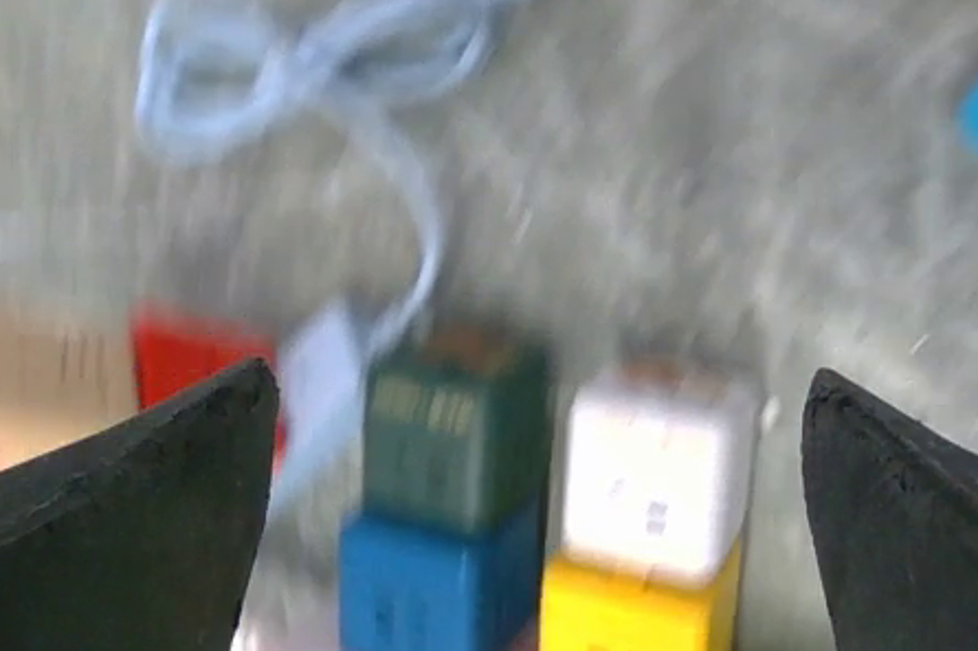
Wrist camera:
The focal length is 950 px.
Should someone behind the camera, looking the same way, grab the tan cube at (20, 385) with their right or left hand to avoid reaching across their body?
Left
Held up as a printed transparency and seen from its printed side, which side of the green cube socket at (460, 390) would the tan cube at (20, 385) be on, right or left?
Left
Turn the photo upside down with a half-turn. Is the white cube at (667, 416) then to the left or right of the green cube socket at (460, 390)?
Left
